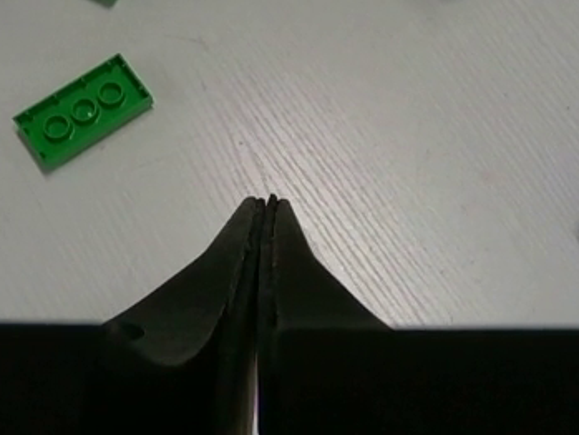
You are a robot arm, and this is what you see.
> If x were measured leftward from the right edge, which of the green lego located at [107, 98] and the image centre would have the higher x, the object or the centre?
The object.
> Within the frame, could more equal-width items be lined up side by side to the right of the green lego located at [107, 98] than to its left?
Yes.
